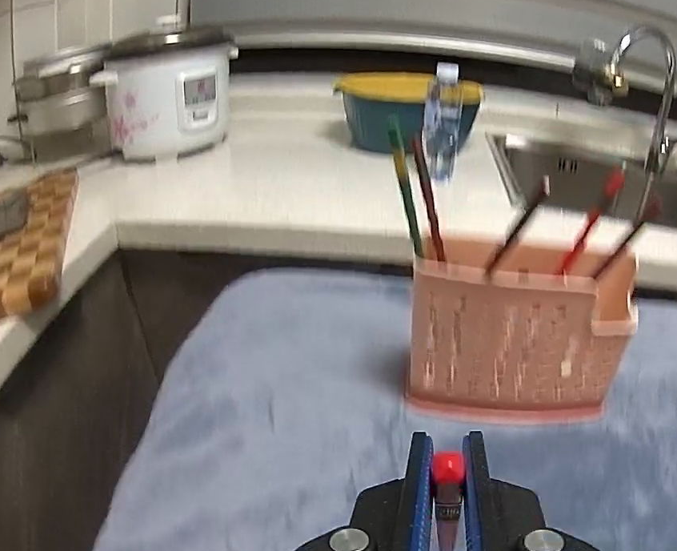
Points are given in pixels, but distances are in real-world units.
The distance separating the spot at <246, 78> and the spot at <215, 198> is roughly 0.610 metres.
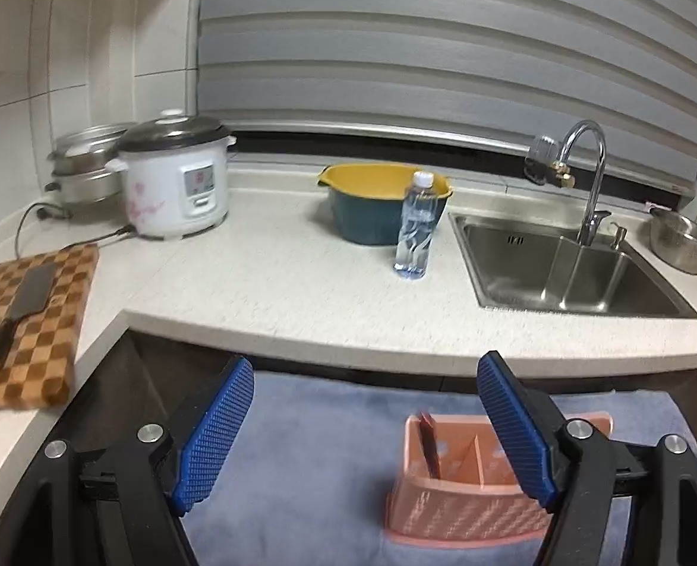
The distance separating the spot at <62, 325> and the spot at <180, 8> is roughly 0.878 metres.
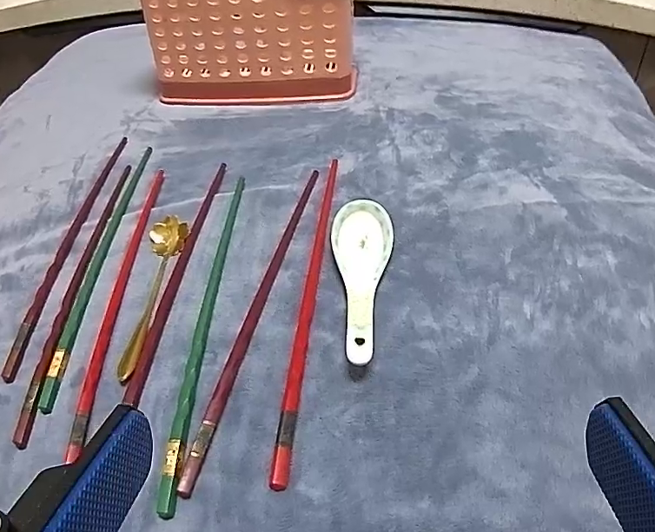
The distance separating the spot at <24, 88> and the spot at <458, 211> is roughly 0.528 metres.
